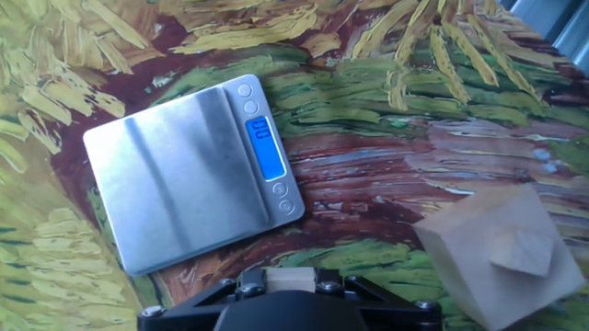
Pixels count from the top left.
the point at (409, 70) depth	29.2 cm.
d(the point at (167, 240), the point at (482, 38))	25.8 cm.
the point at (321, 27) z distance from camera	29.8 cm.
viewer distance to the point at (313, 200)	28.6 cm.
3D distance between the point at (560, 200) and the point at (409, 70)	13.5 cm.
